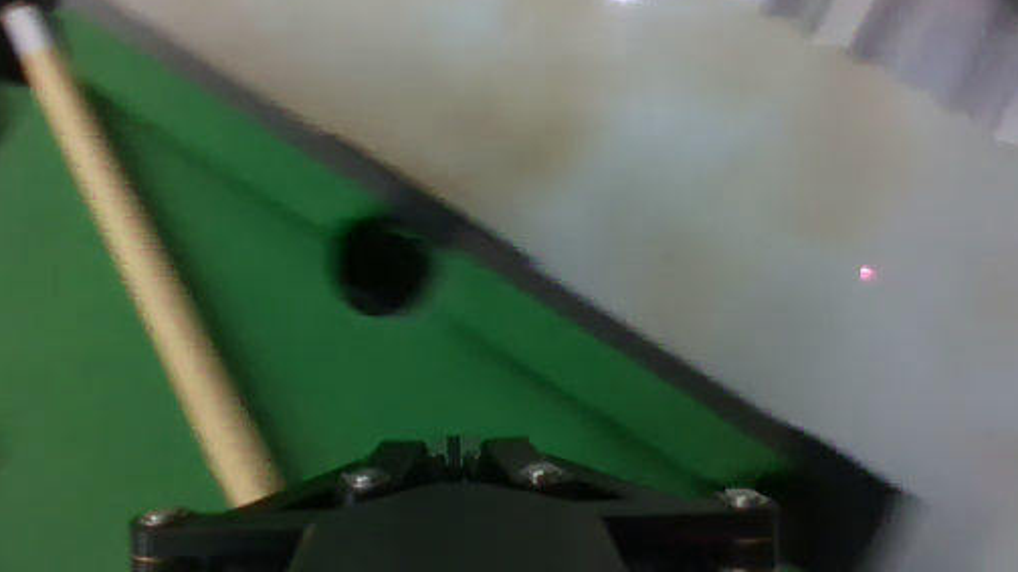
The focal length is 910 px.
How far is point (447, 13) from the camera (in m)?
0.38
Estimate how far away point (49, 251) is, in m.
0.32
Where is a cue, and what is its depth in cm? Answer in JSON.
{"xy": [233, 447], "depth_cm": 29.3}
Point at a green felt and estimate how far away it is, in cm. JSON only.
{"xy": [5, 358], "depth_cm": 31.2}
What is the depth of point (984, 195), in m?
0.36
